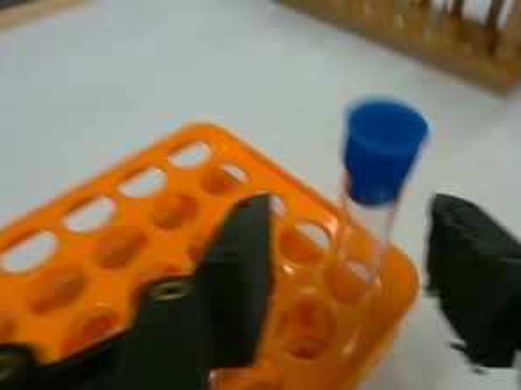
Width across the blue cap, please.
1.3cm
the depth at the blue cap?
7.5cm
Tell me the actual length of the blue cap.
2.1cm
